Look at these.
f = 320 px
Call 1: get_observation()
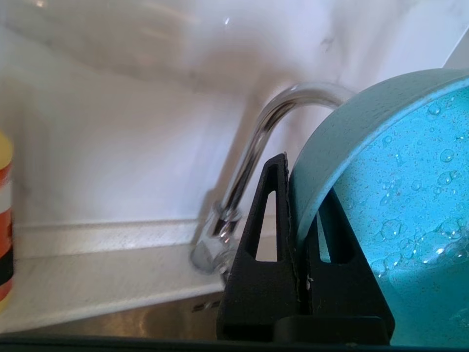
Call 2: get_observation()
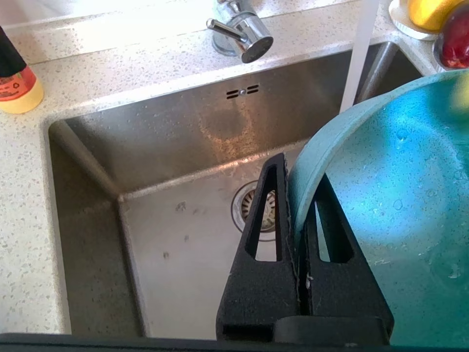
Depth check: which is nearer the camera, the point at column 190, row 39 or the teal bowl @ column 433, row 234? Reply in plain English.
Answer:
The nearer one is the teal bowl @ column 433, row 234.
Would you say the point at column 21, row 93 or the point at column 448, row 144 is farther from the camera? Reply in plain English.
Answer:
It would be the point at column 21, row 93.
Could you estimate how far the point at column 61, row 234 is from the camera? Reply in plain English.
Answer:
Depth: 33.5 cm.
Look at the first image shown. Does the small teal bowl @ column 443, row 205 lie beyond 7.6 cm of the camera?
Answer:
yep
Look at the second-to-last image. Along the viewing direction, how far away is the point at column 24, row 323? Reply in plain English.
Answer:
I'd estimate 36.2 cm.
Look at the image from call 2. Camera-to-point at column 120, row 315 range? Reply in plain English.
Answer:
Close to 41.5 cm.
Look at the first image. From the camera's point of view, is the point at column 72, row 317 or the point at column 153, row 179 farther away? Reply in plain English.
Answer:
My answer is the point at column 153, row 179.
